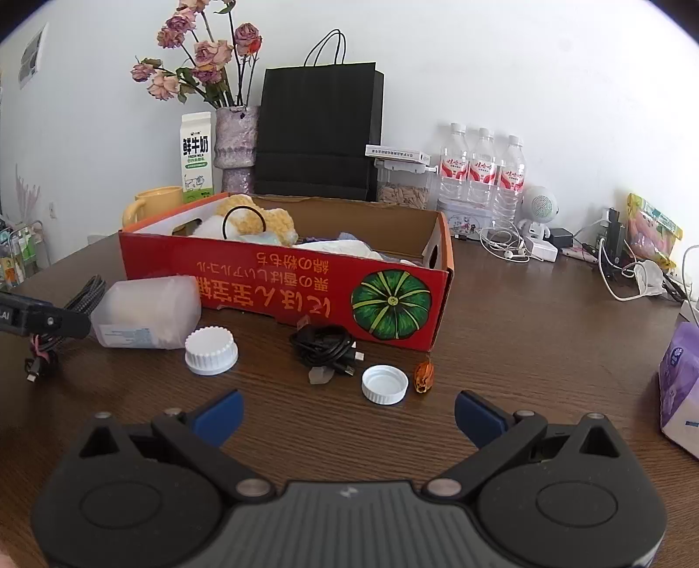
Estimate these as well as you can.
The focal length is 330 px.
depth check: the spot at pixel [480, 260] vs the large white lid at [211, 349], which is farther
The spot at pixel [480, 260].
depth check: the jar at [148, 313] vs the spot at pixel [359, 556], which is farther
The jar at [148, 313].
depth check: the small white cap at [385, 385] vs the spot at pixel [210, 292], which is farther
The spot at pixel [210, 292].
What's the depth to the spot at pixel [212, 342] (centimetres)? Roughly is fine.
22 centimetres.
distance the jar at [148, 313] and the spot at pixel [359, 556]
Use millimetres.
233 millimetres.
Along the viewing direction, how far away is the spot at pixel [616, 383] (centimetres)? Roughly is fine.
23 centimetres.
